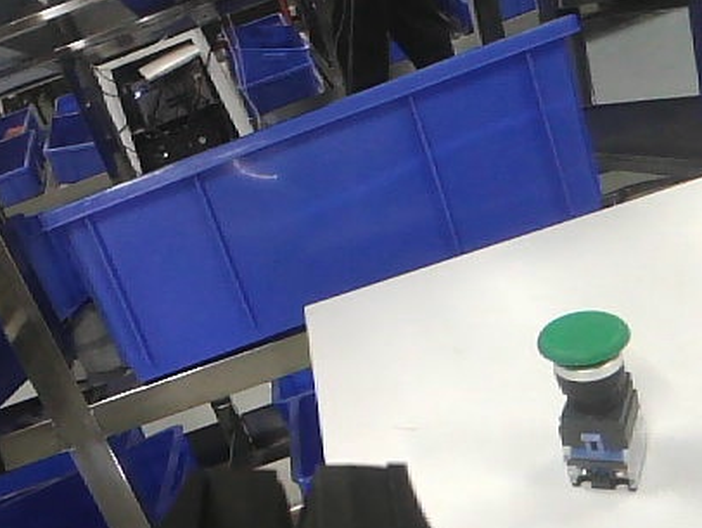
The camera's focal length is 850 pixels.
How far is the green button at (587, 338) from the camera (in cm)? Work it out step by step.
True span ≈ 3.7 cm
Endpoints: (538, 338), (628, 338)
Span in pixels = 628 − 538 = 90 px
Distance = focal length × true span ÷ span in pixels = 850 × 3.7 ÷ 90 = 34.9 cm
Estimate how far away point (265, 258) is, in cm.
73.1
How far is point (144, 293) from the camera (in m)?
0.74
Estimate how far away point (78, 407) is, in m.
0.77
